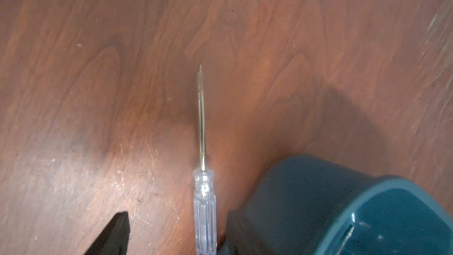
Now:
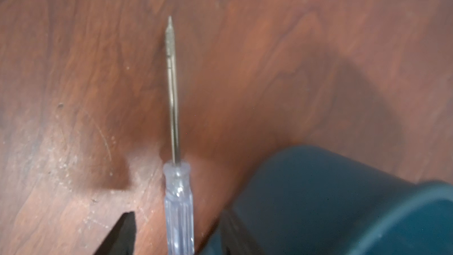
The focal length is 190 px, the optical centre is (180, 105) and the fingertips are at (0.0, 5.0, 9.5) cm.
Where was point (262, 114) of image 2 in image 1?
[267, 130]
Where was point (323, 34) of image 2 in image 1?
[310, 68]
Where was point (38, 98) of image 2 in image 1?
[107, 122]
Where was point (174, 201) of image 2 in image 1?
[202, 200]
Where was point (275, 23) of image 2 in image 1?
[273, 62]
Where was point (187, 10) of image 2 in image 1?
[210, 58]
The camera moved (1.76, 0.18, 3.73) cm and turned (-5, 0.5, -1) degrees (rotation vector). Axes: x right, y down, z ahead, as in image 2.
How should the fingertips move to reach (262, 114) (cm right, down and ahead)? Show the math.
Same point in image 1: (267, 130)
Lens distortion: small
With the camera's turn undone = (267, 130) rotated by (5, -0.5, 1) degrees = (264, 115)
Parallax in x = 264 − 262 = 2 px, too small to triangulate
Depth ≈ 12.8 cm
Right of the camera = (x − centre x) × depth ÷ focal length = (262 − 180) × 12.8 ÷ 190 = 5.5 cm
Down from the camera = (y − centre y) × depth ÷ focal length = (114 − 105) × 12.8 ÷ 190 = 0.6 cm
Offset = (right, down, depth) − fingertips = (5.5, 0.6, 12.8) − (0.0, 5.0, 9.5) = (5.5, -4.4, 3.3) cm
Would the fingertips close on that exact spot? no
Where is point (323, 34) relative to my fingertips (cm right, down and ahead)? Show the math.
Same point in image 1: (310, 68)
Lens distortion: small, but non-square pixels can throw off triangulation
Depth ≈ 12.6 cm
Right of the camera ≈ 9.5 cm
Down from the camera ≈ -4.4 cm
Offset = (right, down, depth) − fingertips = (9.5, -4.4, 12.6) − (0.0, 5.0, 9.5) = (9.5, -9.4, 3.1) cm
Would the fingertips close on that exact spot? no
